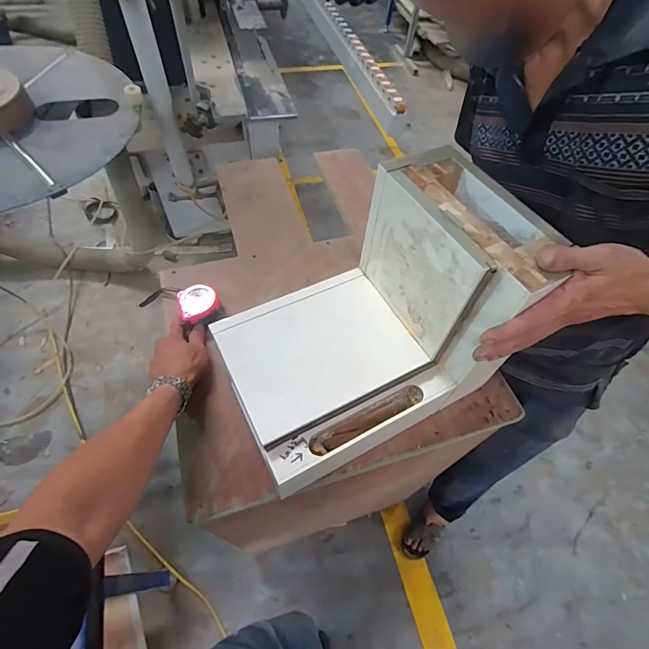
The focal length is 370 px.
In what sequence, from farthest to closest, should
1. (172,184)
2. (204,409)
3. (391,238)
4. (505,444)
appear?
1. (172,184)
2. (505,444)
3. (204,409)
4. (391,238)

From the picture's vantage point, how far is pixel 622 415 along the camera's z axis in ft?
5.189

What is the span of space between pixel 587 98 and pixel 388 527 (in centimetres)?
135.0

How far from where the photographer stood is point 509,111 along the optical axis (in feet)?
1.621

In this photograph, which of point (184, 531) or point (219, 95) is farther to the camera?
point (184, 531)

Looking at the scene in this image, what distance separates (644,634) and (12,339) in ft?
8.767

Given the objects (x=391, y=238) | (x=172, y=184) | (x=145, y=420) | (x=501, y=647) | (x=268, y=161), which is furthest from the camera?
(x=172, y=184)

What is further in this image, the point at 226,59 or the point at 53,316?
the point at 53,316

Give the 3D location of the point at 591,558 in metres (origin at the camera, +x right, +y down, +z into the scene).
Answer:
(0.938, 0.822, 1.314)

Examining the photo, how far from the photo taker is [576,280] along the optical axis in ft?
1.245

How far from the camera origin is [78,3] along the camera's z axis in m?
1.161

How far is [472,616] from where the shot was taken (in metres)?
1.209

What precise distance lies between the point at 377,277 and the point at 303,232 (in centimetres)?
33.1

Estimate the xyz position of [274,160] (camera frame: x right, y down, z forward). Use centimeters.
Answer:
(-13.4, -43.9, 100.6)

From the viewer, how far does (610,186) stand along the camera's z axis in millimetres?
392

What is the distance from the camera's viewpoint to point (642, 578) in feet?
4.196

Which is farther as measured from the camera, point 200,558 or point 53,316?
point 53,316

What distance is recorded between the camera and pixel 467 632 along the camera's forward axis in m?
1.188

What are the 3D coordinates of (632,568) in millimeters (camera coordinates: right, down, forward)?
(1060, 838, 1289)

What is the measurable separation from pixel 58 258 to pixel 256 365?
196.2cm

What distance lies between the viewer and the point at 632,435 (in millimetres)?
1589

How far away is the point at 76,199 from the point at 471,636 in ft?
8.730

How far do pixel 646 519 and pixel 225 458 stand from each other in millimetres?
1631
